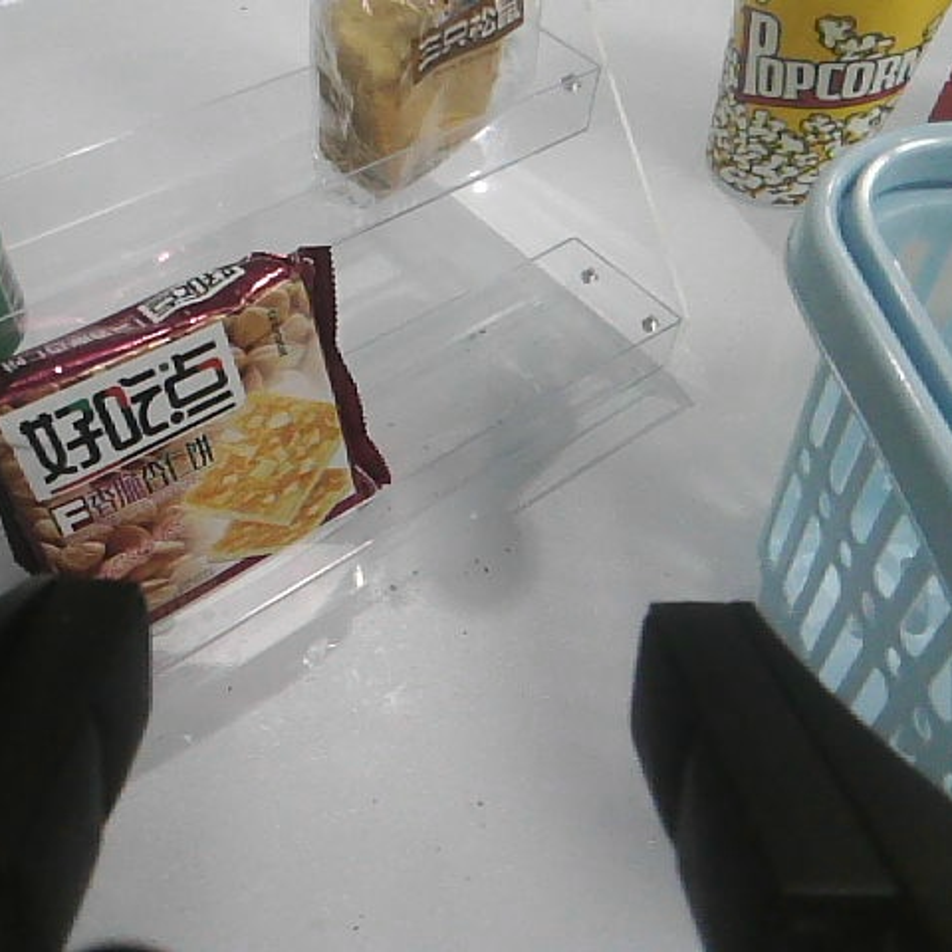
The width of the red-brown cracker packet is 13.8 cm.
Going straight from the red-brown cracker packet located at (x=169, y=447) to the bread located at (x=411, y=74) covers 16.9 cm.
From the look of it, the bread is 37.5 cm from the camera.
